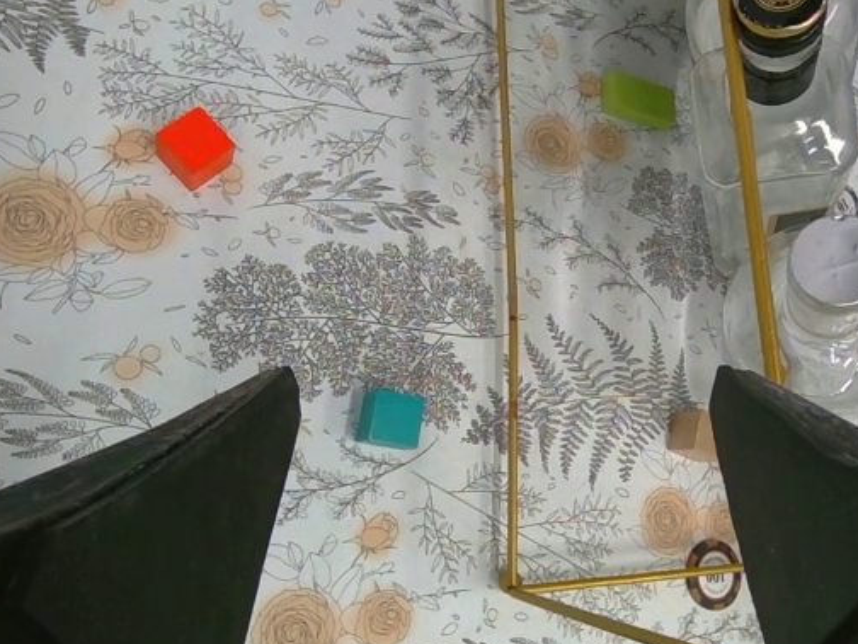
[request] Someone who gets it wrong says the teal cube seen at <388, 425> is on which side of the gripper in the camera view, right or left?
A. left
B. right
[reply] B.
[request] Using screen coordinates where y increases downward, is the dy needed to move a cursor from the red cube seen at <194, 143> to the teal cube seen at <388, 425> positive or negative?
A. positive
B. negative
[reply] A.
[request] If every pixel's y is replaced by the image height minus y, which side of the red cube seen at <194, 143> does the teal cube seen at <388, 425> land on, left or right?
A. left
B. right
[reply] B.
